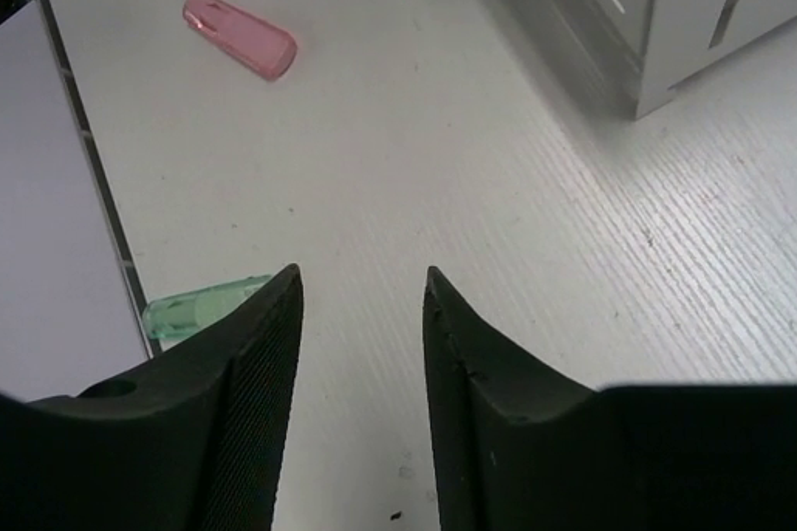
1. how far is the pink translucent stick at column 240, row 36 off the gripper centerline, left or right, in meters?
left by 0.081 meters
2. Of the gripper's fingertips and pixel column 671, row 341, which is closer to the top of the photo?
the gripper's fingertips
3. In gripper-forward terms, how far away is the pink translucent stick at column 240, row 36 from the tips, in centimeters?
22.2 centimeters
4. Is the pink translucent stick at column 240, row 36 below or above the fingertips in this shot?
above
